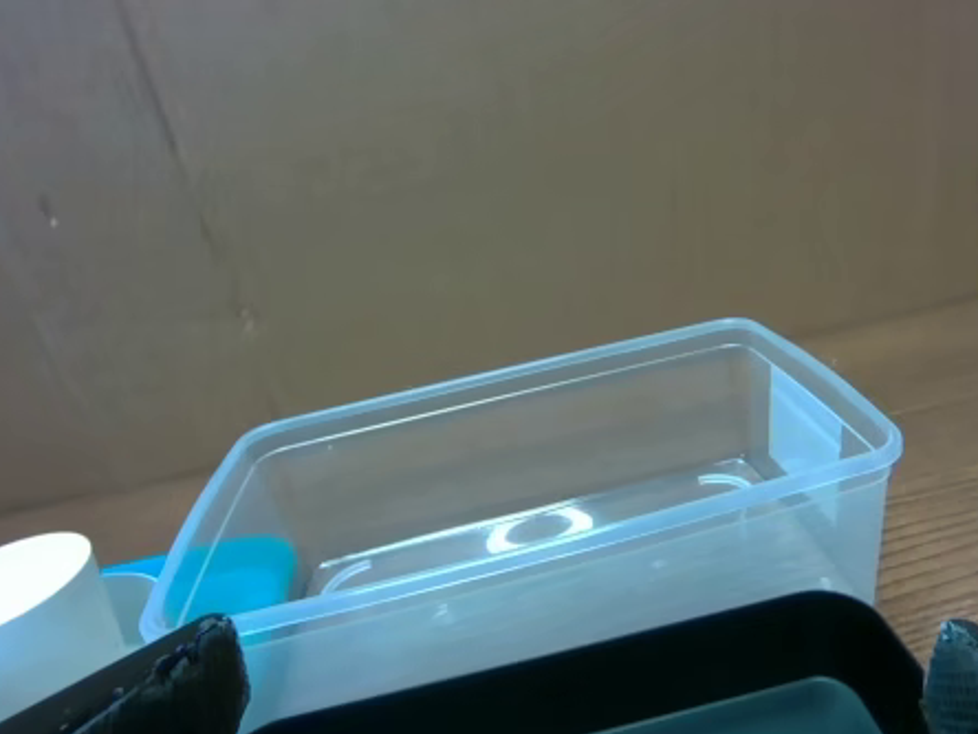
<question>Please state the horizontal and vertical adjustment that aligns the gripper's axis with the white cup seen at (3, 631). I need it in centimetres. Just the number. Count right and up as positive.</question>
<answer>[-23.9, -13.9]</answer>
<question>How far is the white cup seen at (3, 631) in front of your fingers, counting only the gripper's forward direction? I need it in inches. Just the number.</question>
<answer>5.9</answer>
